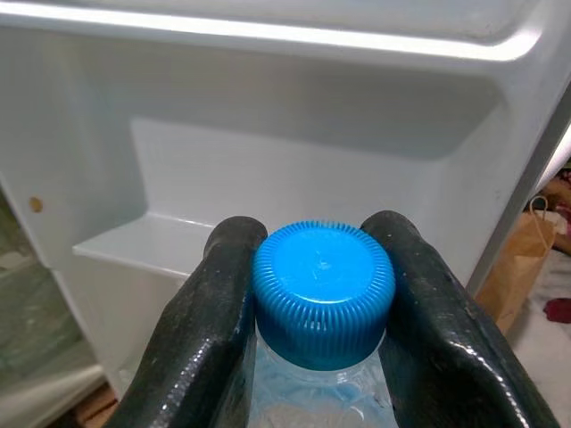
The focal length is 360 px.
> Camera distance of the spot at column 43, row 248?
313 millimeters or so.
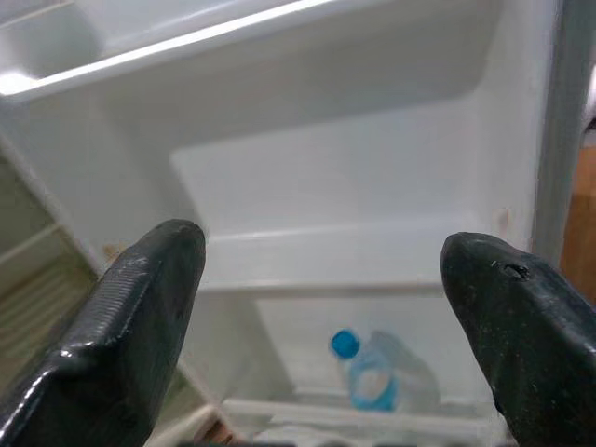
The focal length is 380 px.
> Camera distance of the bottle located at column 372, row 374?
437 millimeters or so.
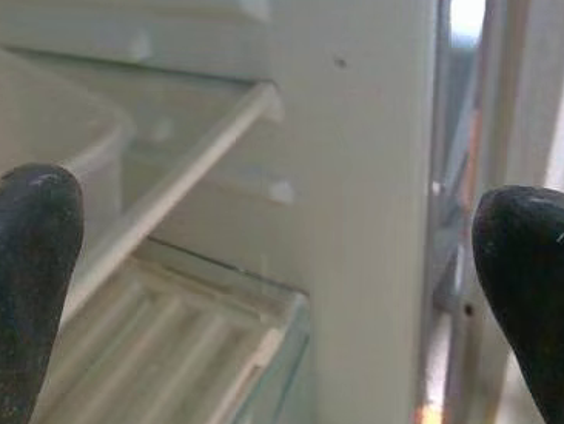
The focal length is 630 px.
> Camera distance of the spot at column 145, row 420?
371 millimeters or so.
